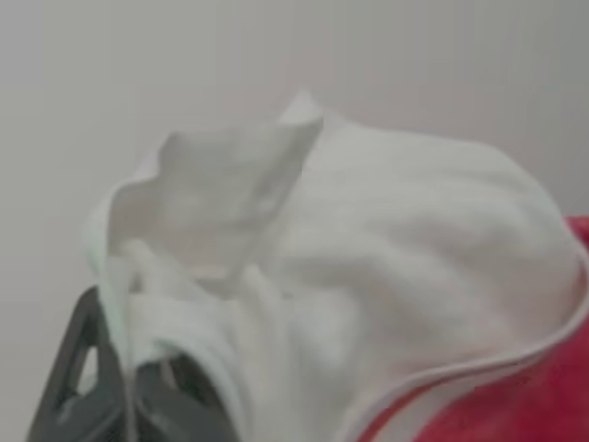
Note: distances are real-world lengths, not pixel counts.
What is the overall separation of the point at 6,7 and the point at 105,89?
5.6cm

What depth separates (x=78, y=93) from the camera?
10.90 inches

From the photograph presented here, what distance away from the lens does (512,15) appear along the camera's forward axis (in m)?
0.355

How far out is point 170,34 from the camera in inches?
11.44

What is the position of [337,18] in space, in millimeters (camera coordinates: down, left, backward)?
(-95, -19, -322)

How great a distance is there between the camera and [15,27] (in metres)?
0.266

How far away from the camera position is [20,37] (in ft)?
0.875

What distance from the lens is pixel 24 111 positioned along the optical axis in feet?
0.884

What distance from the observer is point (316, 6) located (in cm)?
31.8

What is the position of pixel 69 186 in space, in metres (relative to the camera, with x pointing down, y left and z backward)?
(-0.015, 0.099, -0.282)

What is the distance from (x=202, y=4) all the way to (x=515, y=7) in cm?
15.7

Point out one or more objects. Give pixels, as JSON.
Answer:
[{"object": "bunched white sleeve", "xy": [347, 252]}]

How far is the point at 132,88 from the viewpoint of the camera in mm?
285
